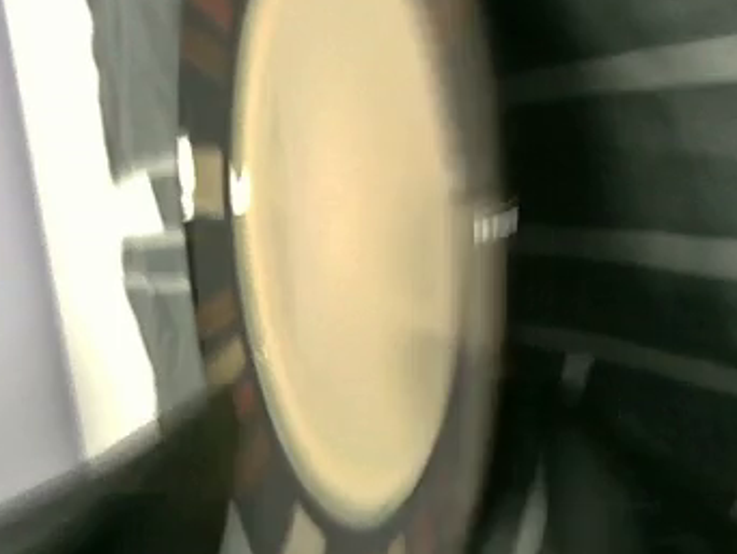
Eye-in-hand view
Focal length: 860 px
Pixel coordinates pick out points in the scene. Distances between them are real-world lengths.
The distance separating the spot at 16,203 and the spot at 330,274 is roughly 57.7 cm.
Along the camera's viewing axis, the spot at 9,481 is 75.1 cm out.
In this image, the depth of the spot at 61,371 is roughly 76.3 cm.
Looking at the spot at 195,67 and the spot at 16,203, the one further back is the spot at 16,203.
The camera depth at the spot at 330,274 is 23.7 cm.
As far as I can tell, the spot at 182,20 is 29.2 cm from the camera.
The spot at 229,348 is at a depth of 30.6 cm.
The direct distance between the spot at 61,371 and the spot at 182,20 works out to 54.2 cm.
